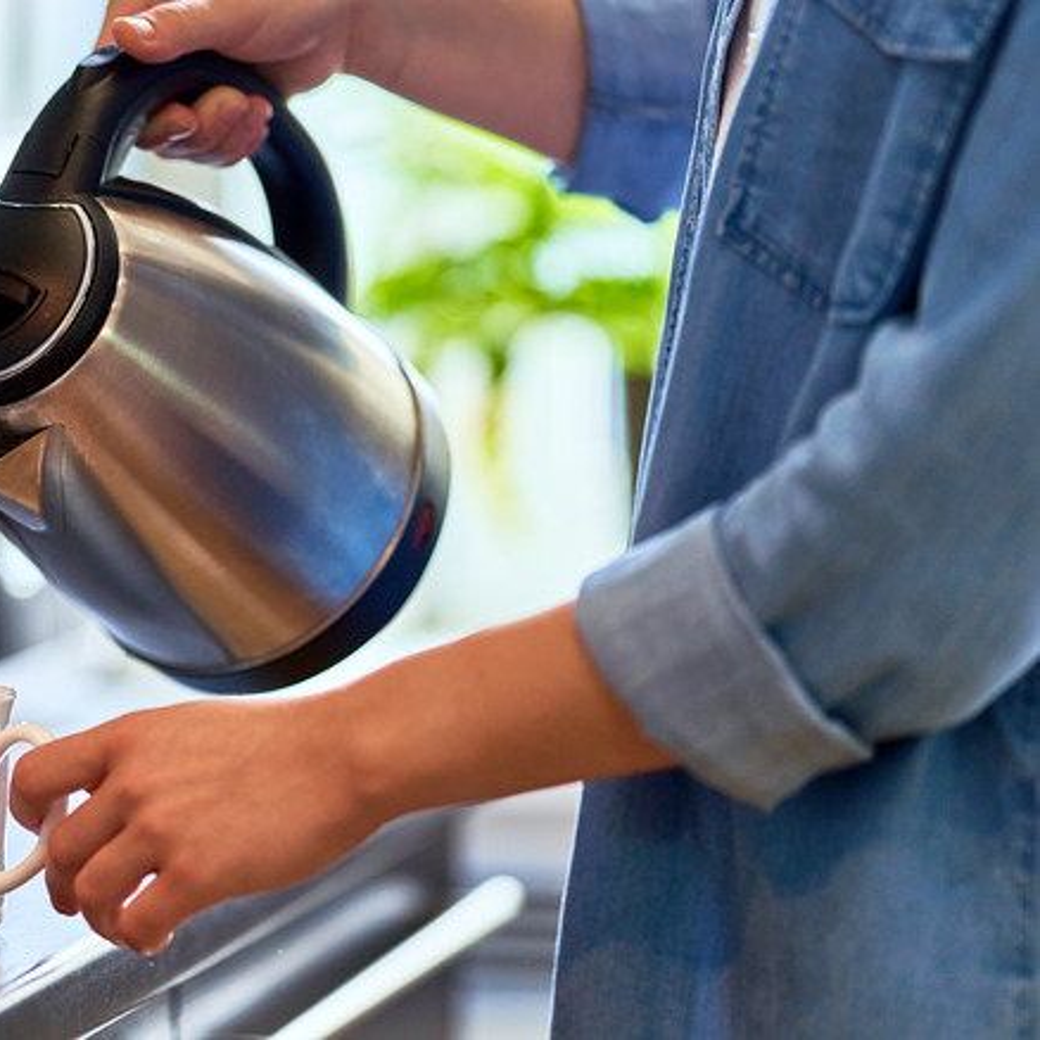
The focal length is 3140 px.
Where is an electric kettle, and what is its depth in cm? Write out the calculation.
Location: (179, 395)
Edge pixels: (27, 134), (340, 656)
Apparent size = sqrt((340 - 27)^2 + (656 - 134)^2) = 609 px
True size ≈ 21.7 cm
Distance = focal length * true size / apparent size = 3140 * 21.7 / 609 = 111.9 cm
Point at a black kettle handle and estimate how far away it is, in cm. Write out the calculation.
Location: (117, 122)
Edge pixels: (46, 105), (338, 203)
Apparent size = sqrt((338 - 46)^2 + (203 - 105)^2) = 308 px
True size ≈ 11.3 cm
Distance = focal length * true size / apparent size = 3140 * 11.3 / 308 = 115.2 cm
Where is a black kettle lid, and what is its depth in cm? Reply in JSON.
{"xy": [8, 297], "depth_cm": 108.9}
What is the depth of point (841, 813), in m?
1.03
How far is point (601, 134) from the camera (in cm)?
131.4
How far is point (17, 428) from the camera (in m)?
1.09
